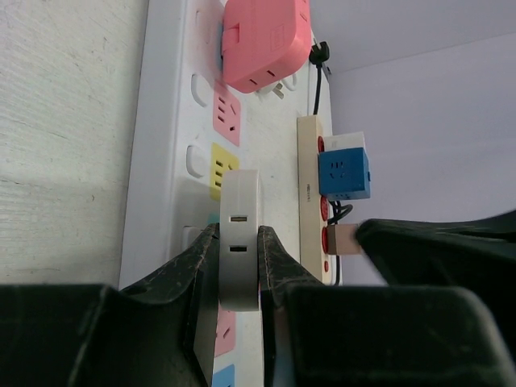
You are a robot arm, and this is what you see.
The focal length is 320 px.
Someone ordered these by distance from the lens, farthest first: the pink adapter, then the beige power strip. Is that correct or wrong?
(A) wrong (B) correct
A
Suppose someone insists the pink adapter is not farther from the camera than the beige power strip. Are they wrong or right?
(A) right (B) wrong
A
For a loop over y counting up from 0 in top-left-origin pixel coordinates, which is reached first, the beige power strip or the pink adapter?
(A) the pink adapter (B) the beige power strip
A
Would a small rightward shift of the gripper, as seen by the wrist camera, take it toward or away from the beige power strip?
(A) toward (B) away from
A
